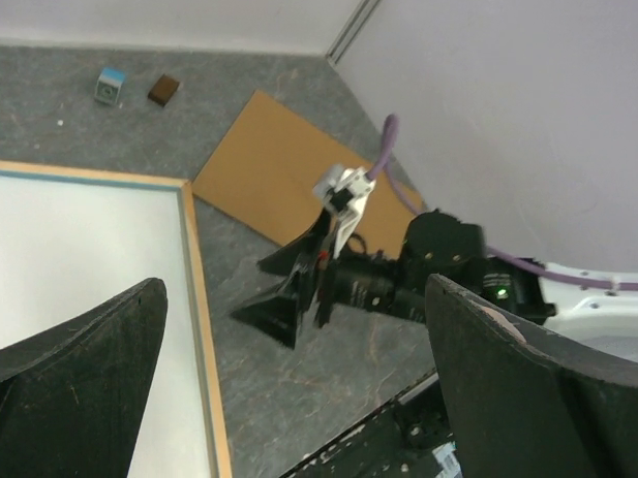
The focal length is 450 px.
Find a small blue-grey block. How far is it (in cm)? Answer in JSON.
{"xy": [111, 80], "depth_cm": 66.2}
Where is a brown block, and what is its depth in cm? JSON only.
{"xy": [165, 86], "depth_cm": 73.8}
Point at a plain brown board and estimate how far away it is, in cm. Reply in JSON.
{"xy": [275, 153], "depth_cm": 80.1}
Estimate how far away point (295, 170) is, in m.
0.804
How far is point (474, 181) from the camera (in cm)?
89.6
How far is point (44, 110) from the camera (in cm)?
62.3
